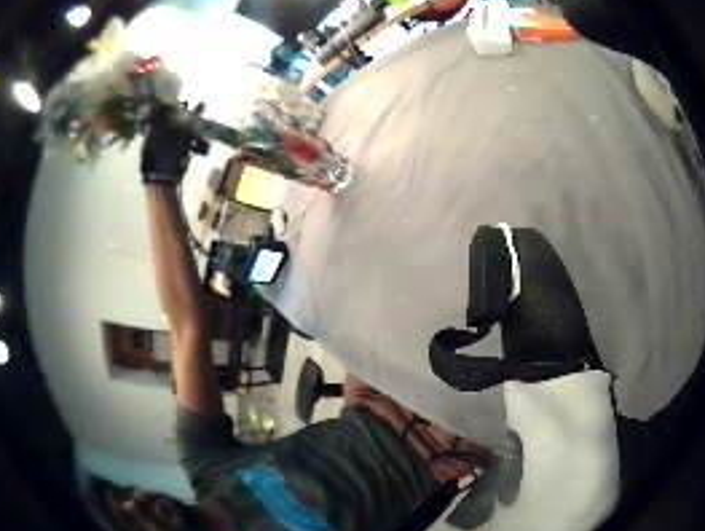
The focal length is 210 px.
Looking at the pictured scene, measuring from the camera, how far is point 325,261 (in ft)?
1.46

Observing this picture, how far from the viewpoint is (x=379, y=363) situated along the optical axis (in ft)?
0.91

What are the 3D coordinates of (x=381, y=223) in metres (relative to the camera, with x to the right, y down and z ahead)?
(0.050, -0.071, 0.344)

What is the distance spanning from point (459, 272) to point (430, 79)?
16.92 inches

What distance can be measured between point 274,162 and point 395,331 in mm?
356

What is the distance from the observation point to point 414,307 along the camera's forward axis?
0.26 meters

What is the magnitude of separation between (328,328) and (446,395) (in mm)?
240

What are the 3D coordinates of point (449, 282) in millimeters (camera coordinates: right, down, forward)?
(116, 22, 235)

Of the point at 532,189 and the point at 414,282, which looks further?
the point at 414,282

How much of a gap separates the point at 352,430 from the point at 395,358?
0.23 meters

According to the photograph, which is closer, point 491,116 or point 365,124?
point 491,116

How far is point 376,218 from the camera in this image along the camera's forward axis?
357mm

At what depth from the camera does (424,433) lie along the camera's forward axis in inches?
12.98

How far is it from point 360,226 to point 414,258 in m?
0.14

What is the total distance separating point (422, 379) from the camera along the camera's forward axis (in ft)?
0.73

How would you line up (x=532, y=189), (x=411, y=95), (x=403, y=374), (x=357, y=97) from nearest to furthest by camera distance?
(x=532, y=189), (x=403, y=374), (x=411, y=95), (x=357, y=97)

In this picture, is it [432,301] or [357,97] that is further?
[357,97]

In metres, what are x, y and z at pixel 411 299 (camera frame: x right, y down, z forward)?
(0.079, 0.045, 0.268)

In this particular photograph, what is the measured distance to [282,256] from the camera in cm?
60.0

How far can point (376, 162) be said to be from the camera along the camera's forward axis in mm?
395

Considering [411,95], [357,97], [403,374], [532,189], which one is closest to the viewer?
[532,189]

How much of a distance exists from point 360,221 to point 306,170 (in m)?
0.15

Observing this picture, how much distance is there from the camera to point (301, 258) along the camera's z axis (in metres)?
0.54
